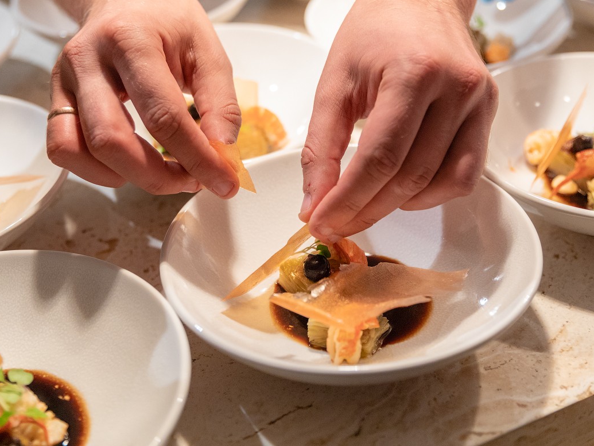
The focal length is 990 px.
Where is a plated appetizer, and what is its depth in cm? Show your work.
Pixel: (346, 295)
Endpoints: (234, 288), (456, 288)
Apparent size = 456 − 234 = 222 px
True size ≈ 12.4 cm
Distance = focal length × true size / apparent size = 990 × 12.4 / 222 = 55.3 cm
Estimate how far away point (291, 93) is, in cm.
76.7
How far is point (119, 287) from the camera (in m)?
0.54
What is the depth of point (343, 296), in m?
0.54
